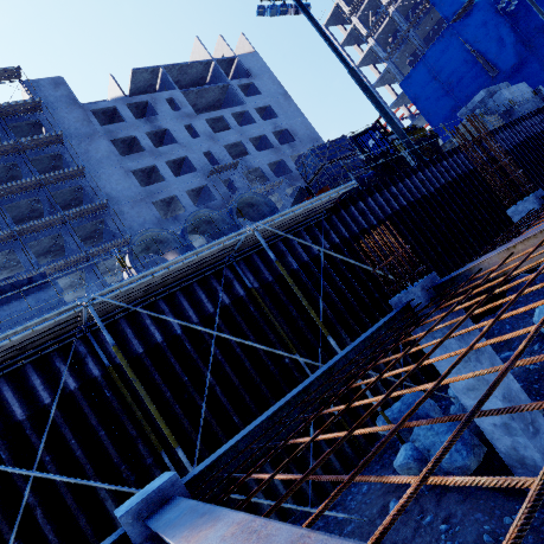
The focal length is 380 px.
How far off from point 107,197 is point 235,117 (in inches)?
892

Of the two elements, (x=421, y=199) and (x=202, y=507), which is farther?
(x=421, y=199)

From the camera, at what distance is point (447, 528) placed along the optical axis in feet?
18.6

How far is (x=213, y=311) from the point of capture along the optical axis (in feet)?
30.4

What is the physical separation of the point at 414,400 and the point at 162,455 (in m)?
5.63

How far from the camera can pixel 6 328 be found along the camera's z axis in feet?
32.6

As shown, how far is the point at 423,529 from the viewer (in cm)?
591

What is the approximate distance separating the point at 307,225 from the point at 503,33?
45763mm

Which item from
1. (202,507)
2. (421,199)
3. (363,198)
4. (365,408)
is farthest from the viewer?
(421,199)

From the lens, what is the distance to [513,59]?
4392 centimetres

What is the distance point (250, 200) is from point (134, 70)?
138 ft

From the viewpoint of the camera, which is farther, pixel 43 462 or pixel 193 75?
pixel 193 75

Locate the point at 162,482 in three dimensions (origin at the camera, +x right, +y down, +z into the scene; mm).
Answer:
(-1020, 1970, 3303)

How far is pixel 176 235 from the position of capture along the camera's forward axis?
10.1 metres

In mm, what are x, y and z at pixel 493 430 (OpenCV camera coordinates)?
(3469, 2511, 5946)

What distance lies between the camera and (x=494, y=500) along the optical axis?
5.86 metres

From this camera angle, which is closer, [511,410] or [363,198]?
[511,410]

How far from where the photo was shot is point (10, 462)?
6167mm

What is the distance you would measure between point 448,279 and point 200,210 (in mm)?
7392

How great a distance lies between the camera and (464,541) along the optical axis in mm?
5384

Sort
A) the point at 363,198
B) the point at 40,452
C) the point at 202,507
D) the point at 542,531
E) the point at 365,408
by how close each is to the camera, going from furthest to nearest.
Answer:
the point at 363,198 → the point at 365,408 → the point at 40,452 → the point at 542,531 → the point at 202,507

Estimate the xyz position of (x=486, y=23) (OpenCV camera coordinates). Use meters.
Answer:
(22.64, -26.17, 44.81)

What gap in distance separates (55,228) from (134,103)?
18529 mm
